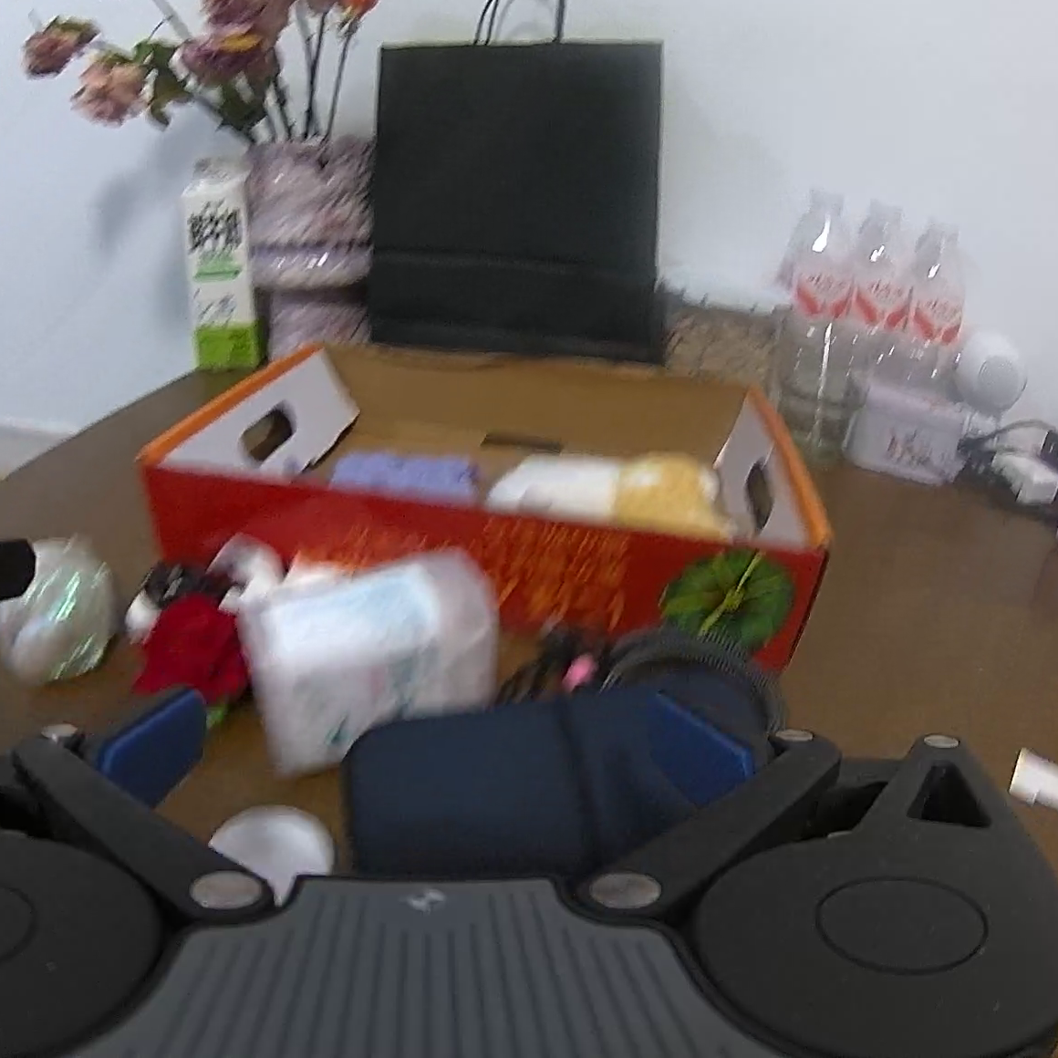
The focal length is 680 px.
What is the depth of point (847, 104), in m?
0.456
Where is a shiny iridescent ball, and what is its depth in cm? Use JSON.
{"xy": [59, 621], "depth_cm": 27.1}
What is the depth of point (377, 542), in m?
0.305
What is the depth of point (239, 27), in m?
0.423
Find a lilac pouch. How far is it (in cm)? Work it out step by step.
Pixel: (404, 471)
Edges: (333, 472), (479, 481)
Apparent span = √((479 - 333)² + (481 - 472)²) = 146 px
Real span ≈ 9.6 cm
Distance = focal length × real span / apparent span = 680 × 9.6 / 146 = 44.7 cm
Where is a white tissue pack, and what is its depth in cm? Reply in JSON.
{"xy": [373, 657], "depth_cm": 22.2}
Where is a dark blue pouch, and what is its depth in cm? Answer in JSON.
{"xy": [520, 775], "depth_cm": 20.0}
